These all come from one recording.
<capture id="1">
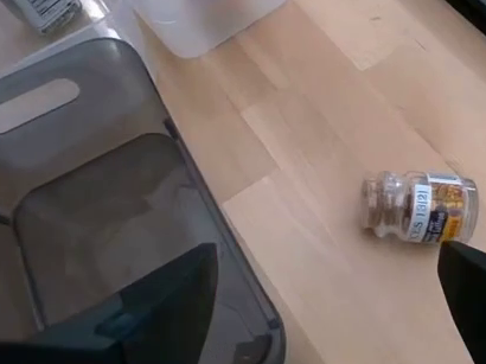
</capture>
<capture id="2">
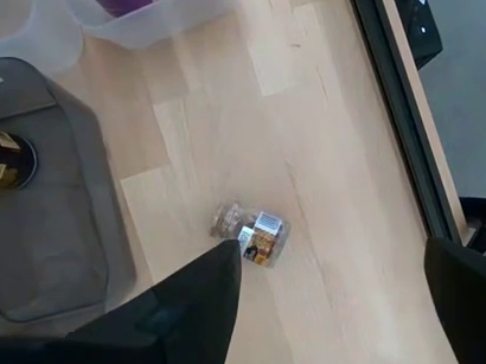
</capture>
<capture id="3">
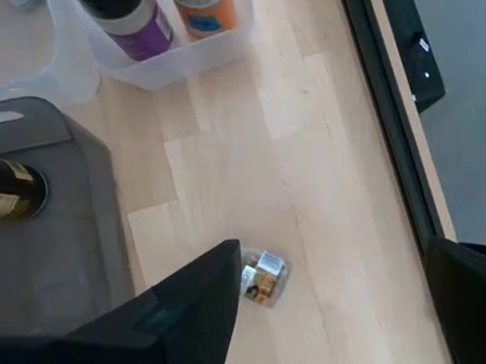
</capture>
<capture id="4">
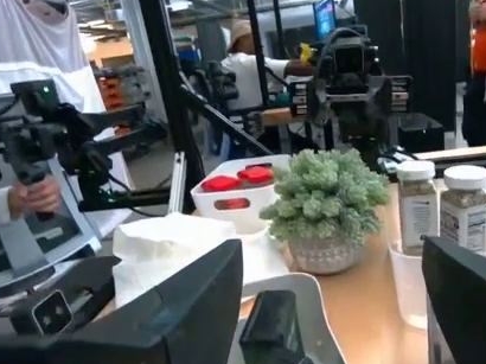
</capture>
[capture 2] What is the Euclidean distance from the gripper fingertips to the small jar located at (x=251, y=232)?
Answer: 7.7 in
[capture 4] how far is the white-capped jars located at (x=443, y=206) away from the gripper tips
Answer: 14.3 in
